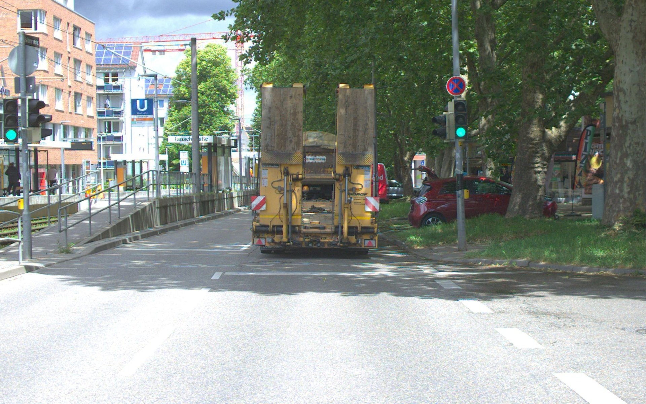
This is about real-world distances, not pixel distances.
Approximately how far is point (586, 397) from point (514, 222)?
19.5m

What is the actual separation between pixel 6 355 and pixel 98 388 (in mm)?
2054

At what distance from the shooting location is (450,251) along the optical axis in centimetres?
2513

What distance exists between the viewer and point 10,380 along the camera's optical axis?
29.2 feet

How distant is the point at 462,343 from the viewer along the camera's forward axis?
10967 millimetres

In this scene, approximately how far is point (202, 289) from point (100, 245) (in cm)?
928

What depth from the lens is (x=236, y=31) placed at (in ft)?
93.3

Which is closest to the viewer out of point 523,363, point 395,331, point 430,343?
point 523,363

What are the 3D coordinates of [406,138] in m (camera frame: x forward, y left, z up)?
(74.16, -5.52, 3.80)

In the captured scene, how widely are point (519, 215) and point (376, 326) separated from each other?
1655 centimetres

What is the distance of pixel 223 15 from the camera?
29659mm

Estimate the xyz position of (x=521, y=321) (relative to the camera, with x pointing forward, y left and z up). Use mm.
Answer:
(12820, -2230, -1364)

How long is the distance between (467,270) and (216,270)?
4.36 metres

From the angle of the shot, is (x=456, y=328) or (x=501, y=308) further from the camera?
(x=501, y=308)

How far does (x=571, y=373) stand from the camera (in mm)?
9203

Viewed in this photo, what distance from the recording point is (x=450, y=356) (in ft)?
33.3

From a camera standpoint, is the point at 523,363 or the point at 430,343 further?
the point at 430,343

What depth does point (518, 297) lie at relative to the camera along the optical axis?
1546cm

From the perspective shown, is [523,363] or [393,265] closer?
[523,363]

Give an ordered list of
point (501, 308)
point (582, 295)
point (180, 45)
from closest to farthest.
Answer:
point (501, 308) < point (582, 295) < point (180, 45)

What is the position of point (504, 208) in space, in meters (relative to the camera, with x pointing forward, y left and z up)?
(30.72, -4.90, -0.28)

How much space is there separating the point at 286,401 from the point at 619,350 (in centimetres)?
389

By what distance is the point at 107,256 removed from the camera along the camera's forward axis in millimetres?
23633
